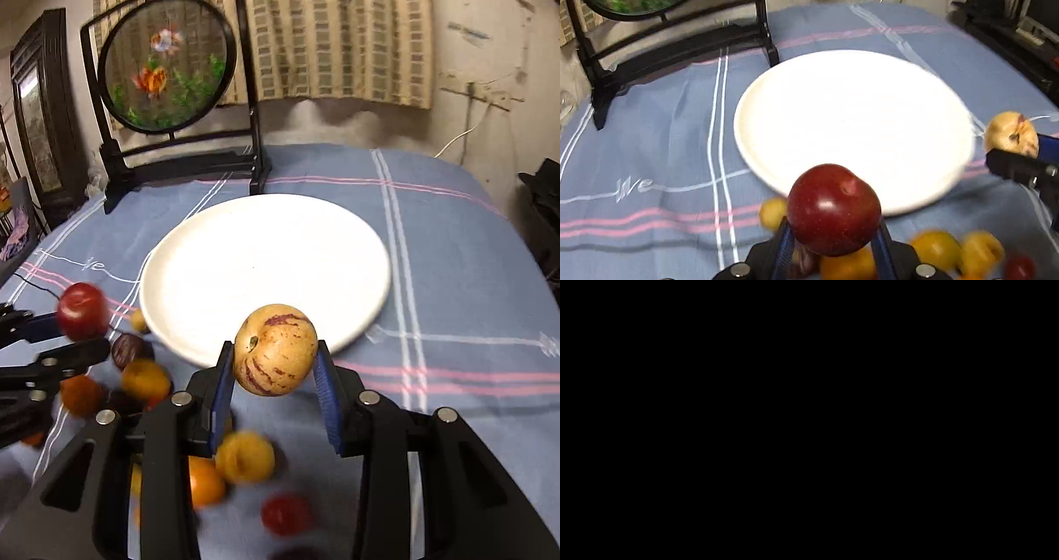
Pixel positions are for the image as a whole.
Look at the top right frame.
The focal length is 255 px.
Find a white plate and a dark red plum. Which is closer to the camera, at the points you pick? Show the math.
White plate: pixel (832, 114), depth ≈ 29.1 cm
Dark red plum: pixel (834, 209), depth ≈ 9.5 cm
Compare the depths: 9.5 < 29.1
Closer to the camera: dark red plum
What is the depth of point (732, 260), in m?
0.184
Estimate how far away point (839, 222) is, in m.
0.094
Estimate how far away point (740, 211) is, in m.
0.214
